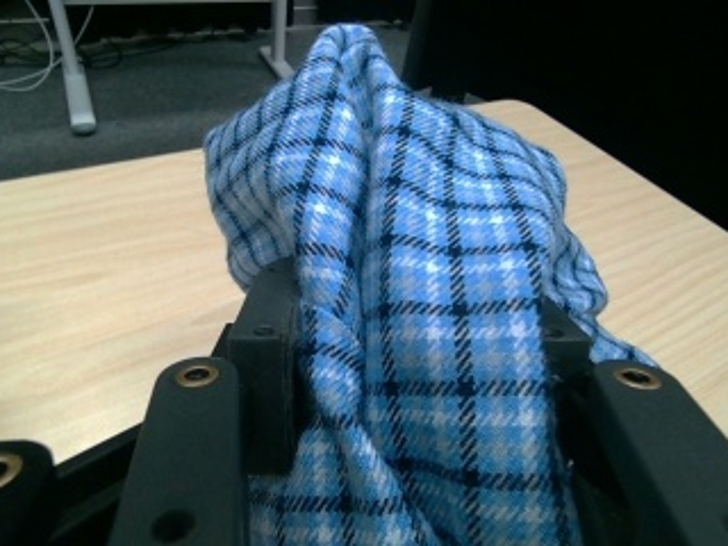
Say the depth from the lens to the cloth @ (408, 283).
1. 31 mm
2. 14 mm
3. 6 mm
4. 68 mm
4
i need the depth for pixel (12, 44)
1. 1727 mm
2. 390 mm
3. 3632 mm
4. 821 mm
1
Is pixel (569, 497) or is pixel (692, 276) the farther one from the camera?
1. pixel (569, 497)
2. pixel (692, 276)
2
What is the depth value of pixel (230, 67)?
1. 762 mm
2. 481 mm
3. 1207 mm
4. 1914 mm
4
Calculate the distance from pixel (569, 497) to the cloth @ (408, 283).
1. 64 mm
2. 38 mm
2
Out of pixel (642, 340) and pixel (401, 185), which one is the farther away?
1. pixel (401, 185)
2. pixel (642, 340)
2
